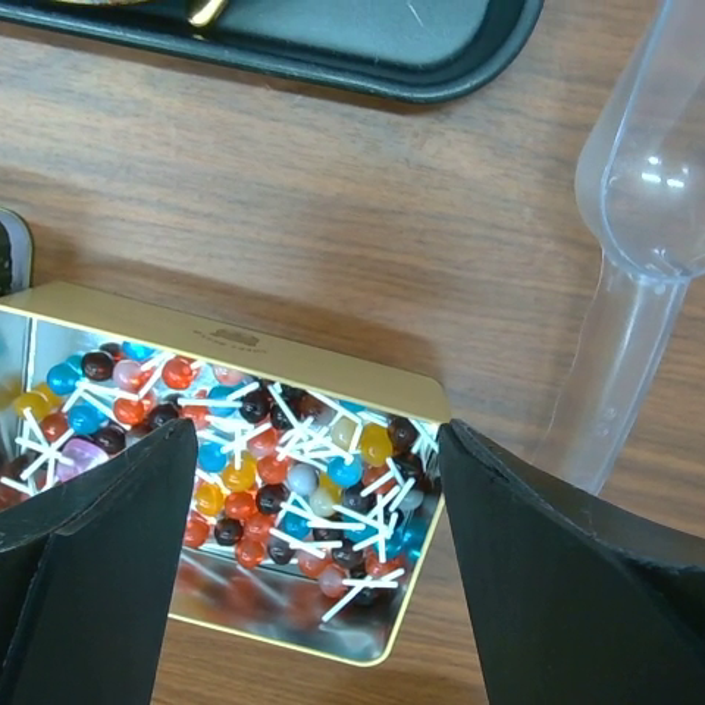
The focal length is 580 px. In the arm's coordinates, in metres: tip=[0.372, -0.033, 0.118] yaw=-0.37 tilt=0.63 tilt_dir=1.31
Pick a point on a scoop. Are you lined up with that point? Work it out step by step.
Scoop: pixel (676, 169)
Going straight down, the gripper lands at: (336, 342)
Error right in the picture ~ 0.132 m
Error up in the picture ~ 0.073 m
Picture right, in the arm's axes = (cos(yaw), sin(yaw)) = (cos(-0.37), sin(-0.37)) = (0.932, -0.362)
Picture up, in the arm's axes = (-sin(yaw), cos(yaw)) = (0.362, 0.932)
Move = error right * picture right + error up * picture up = 0.132 * (0.932, -0.362) + 0.073 * (0.362, 0.932) = (0.149, 0.020) m
New position = tip + move = (0.372, -0.033) + (0.149, 0.020) = (0.521, -0.013) m
Distance to move = sqrt(0.149**2 + 0.020**2) = 0.150 m
Lined up (within 0.02 m)? 0.150 >= 0.02, so no
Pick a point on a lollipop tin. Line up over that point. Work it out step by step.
Lollipop tin: pixel (313, 513)
Going straight down, the gripper lands at: (336, 342)
Error right in the picture ~ -0.009 m
Error up in the picture ~ -0.074 m
Picture right, in the arm's axes = (cos(yaw), sin(yaw)) = (cos(-0.37), sin(-0.37)) = (0.932, -0.362)
Picture up, in the arm's axes = (-sin(yaw), cos(yaw)) = (0.362, 0.932)
Move = error right * picture right + error up * picture up = -0.009 * (0.932, -0.362) + (-0.074) * (0.362, 0.932) = (-0.035, -0.066) m
New position = tip + move = (0.372, -0.033) + (-0.035, -0.066) = (0.337, -0.099) m
Distance to move = sqrt((-0.035)**2 + (-0.066)**2) = 0.075 m
Lined up before the move (within 0.02 m)? 0.075 >= 0.02, so no
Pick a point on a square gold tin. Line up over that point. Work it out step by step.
Square gold tin: pixel (273, 605)
Going straight down, the gripper lands at: (336, 342)
Error right in the picture ~ -0.027 m
Error up in the picture ~ -0.119 m
Picture right, in the arm's axes = (cos(yaw), sin(yaw)) = (cos(-0.37), sin(-0.37)) = (0.932, -0.362)
Picture up, in the arm's axes = (-sin(yaw), cos(yaw)) = (0.362, 0.932)
Move = error right * picture right + error up * picture up = -0.027 * (0.932, -0.362) + (-0.119) * (0.362, 0.932) = (-0.068, -0.101) m
New position = tip + move = (0.372, -0.033) + (-0.068, -0.101) = (0.304, -0.134) m
Distance to move = sqrt((-0.068)**2 + (-0.101)**2) = 0.122 m
Lined up before the move (within 0.02 m)? 0.122 >= 0.02, so no
